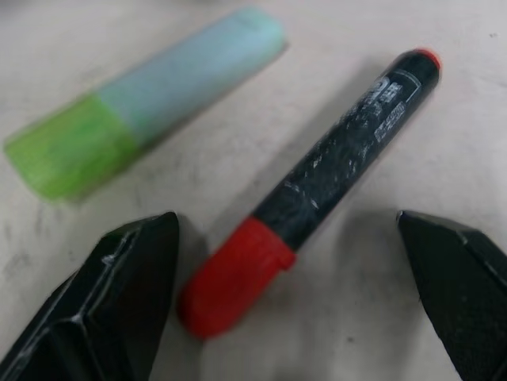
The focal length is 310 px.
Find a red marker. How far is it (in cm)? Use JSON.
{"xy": [317, 186], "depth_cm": 8.9}
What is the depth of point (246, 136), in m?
0.115
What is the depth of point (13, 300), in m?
0.089
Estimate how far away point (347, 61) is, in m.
0.132
